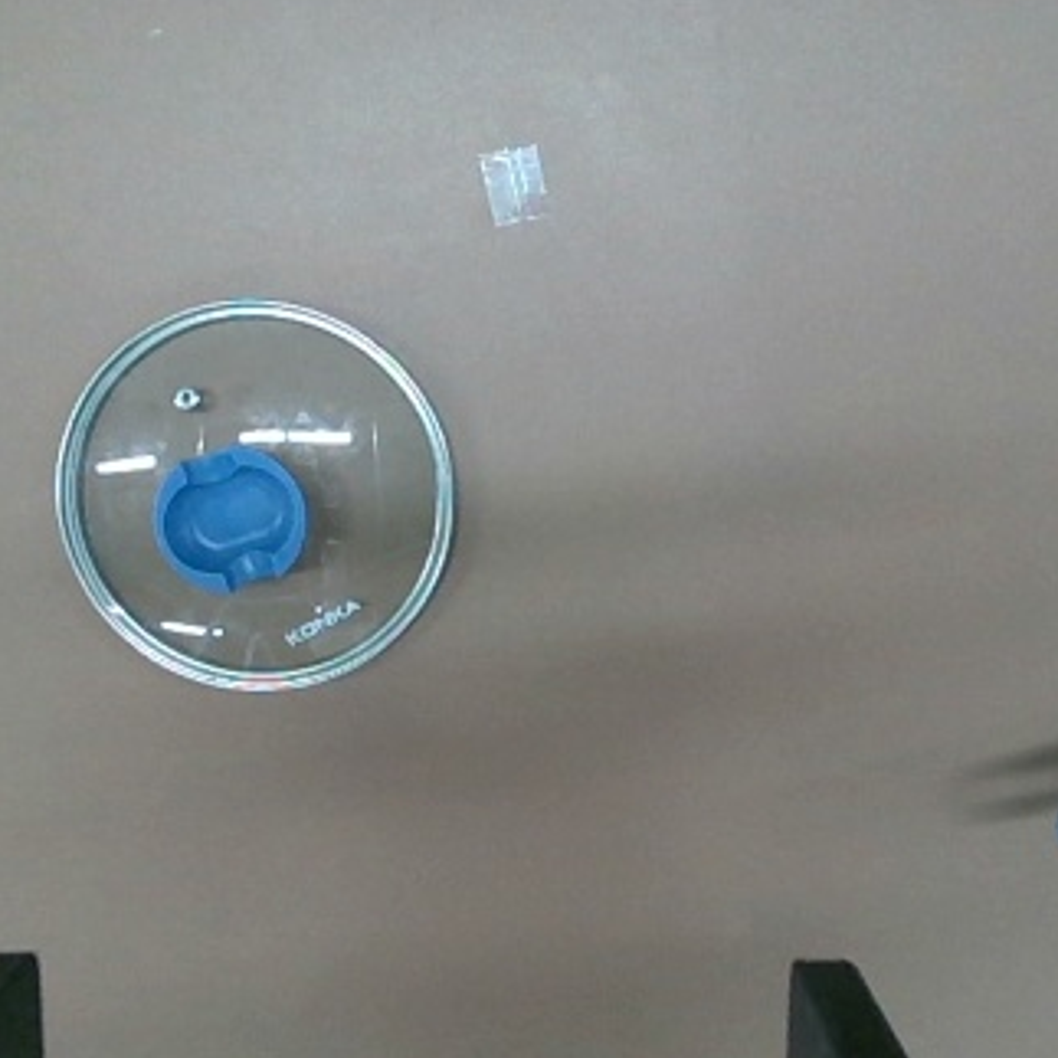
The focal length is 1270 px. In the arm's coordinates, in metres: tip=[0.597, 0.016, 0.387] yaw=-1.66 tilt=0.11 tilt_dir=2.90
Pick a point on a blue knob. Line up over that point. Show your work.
Blue knob: at (234, 515)
Spot straight below the gripper: (492, 468)
Offset right in the picture ≈ -0.105 m
Offset up in the picture ≈ -0.011 m
Picture right, in the arm's axes = (cos(yaw), sin(yaw)) = (cos(-1.66), sin(-1.66)) = (-0.089, -0.996)
Picture up, in the arm's axes = (-sin(yaw), cos(yaw)) = (0.996, -0.089)
Move = offset right × picture right + offset up × picture up = -0.105 × (-0.089, -0.996) + (-0.011) × (0.996, -0.089) = (-0.002, 0.106) m
Target = tip + move = (0.597, 0.016) + (-0.002, 0.106) = (0.595, 0.122) m
Distance to move = √((-0.002)² + 0.106²) = 0.106 m
Lined up already (within 0.02 m)? 0.106 ≥ 0.02, so no
